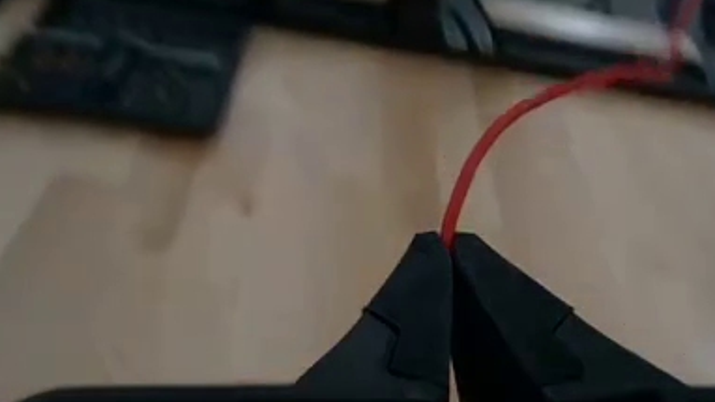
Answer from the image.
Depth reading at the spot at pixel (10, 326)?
Estimated at 0.318 metres.
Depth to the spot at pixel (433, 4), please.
Looks like 0.566 metres.
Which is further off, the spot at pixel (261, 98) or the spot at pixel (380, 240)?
The spot at pixel (261, 98), I'd say.
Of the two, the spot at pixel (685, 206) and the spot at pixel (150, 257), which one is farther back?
That's the spot at pixel (685, 206).
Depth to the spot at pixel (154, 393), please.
0.037 metres or so.
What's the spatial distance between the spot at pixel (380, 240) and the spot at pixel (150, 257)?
They're about 0.143 metres apart.
